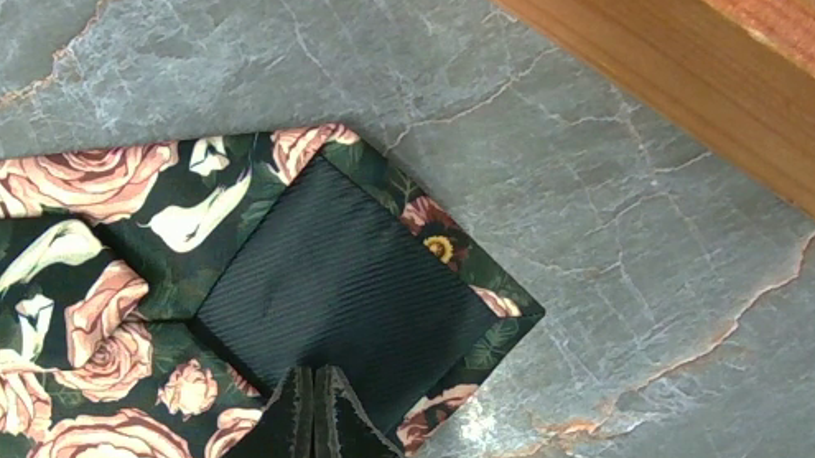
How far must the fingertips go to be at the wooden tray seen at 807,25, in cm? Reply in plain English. The wooden tray seen at 807,25 is located 10.2 cm from the end effector's fingertips.
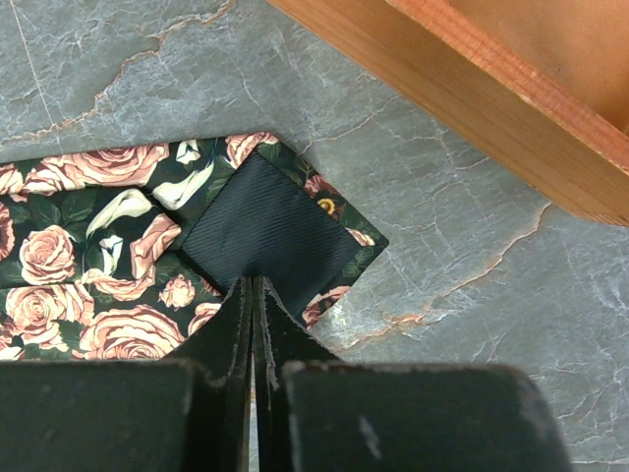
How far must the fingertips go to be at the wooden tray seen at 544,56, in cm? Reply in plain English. The wooden tray seen at 544,56 is located 12.1 cm from the end effector's fingertips.
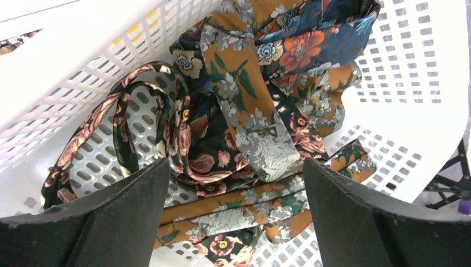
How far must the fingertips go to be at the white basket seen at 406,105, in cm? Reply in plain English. The white basket seen at 406,105 is located 20.7 cm from the end effector's fingertips.
